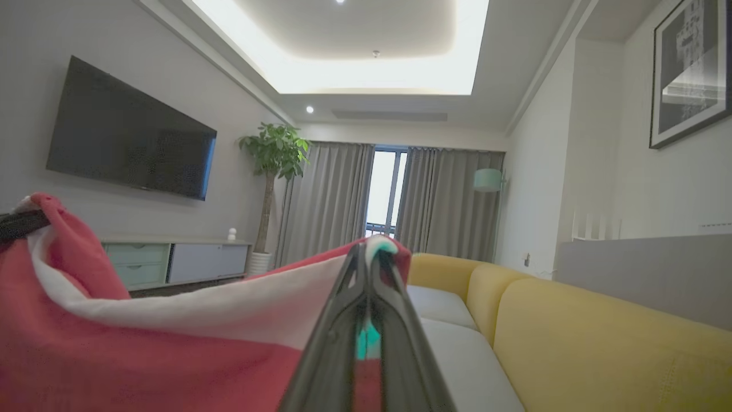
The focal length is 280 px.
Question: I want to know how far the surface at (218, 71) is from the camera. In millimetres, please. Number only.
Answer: 2760

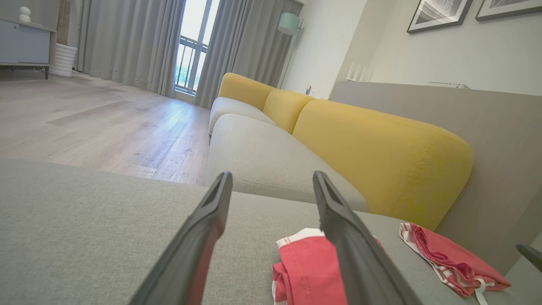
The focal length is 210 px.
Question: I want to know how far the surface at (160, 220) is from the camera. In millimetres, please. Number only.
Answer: 275

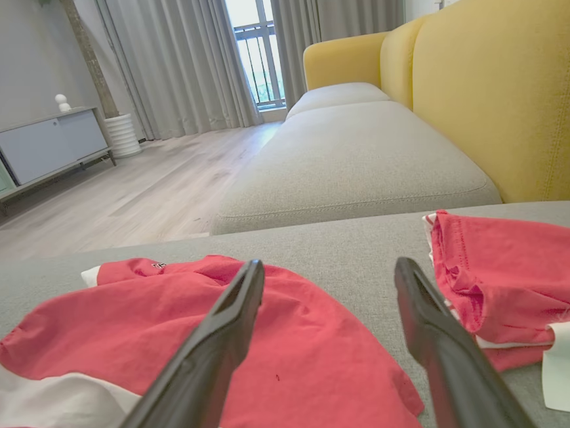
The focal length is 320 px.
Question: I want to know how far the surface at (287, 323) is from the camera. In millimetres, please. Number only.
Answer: 206

